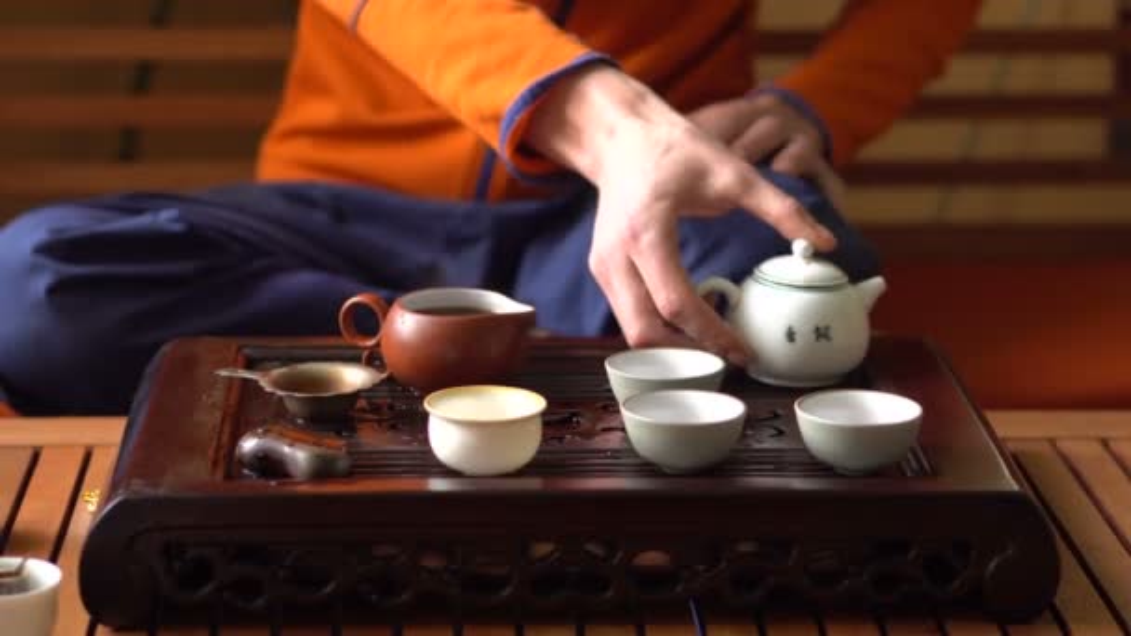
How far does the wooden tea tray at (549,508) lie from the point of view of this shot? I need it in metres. 1.404
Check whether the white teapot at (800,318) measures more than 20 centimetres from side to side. No
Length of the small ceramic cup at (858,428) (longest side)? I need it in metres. 0.059
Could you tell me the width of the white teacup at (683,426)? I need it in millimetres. 57
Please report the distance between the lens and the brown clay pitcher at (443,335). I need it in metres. 1.543
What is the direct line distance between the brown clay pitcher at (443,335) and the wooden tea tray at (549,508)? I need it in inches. 6.8
